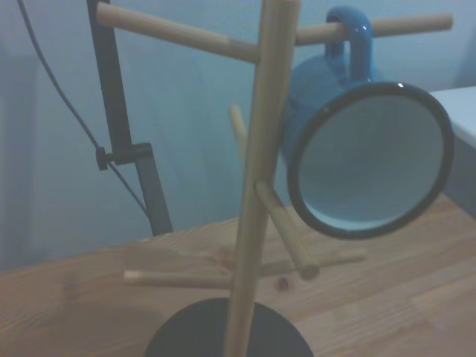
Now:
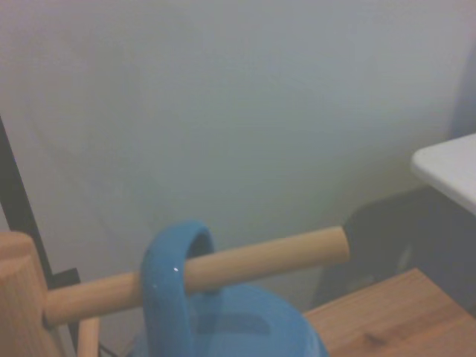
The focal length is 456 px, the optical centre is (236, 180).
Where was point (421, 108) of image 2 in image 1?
[436, 60]
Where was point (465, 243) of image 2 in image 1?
[451, 194]
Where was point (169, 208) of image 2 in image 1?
[213, 119]
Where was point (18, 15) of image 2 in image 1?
out of view
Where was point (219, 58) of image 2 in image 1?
out of view
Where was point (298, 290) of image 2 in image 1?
hidden
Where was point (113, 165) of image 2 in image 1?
[175, 71]
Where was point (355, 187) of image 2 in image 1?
hidden
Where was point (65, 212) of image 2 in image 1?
[129, 108]
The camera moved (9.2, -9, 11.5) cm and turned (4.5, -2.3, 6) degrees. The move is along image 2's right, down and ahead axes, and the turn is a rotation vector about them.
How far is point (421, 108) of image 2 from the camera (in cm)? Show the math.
In image 1: (436, 60)
Lens distortion: small
With the camera's turn undone = (436, 60) rotated by (-4.5, 2.3, -6) degrees = (442, 75)
Disparity in y = 75 − 108 = -33 px
Pixels from centre = 75 − 180 = -105 px
Depth = (focal length × move down − pixels from centre × move ahead) / disparity = (456 × (-9) − (-105) × 11.5) / (-33) = (-4104 − (-1207.5)) / (-33) = -2896.5 / (-33) = 87.8 cm
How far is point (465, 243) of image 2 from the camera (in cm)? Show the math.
In image 1: (451, 194)
Lens distortion: small
With the camera's turn undone = (451, 194) rotated by (-4.5, 2.3, -6) degrees = (477, 206)
Disparity in y = 206 − 243 = -37 px
Pixels from centre = 206 − 180 = 26 px
Depth = (focal length × move down − pixels from centre × move ahead) / disparity = (456 × (-9) − 26 × 11.5) / (-37) = (-4104 − 299) / (-37) = -4403 / (-37) = 119.0 cm
